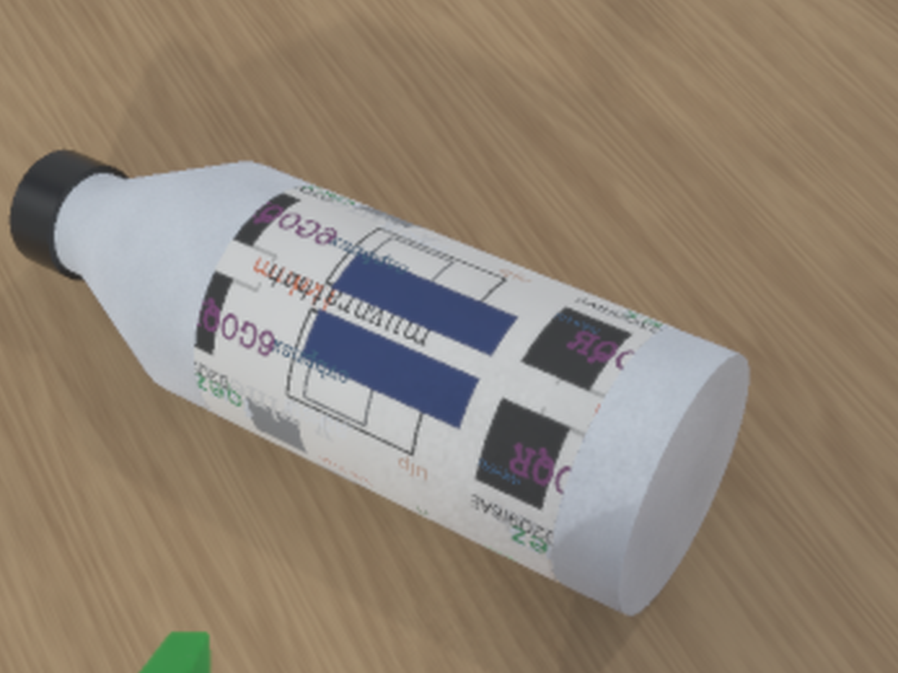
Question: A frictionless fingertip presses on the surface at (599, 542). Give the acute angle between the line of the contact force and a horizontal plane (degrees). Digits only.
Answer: 32

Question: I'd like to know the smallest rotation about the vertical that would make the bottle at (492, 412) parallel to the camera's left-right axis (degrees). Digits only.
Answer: 32

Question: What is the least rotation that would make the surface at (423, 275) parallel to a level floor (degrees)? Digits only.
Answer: 14

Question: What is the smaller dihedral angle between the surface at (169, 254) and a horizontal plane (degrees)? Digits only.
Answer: 23

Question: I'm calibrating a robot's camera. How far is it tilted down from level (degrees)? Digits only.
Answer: 55

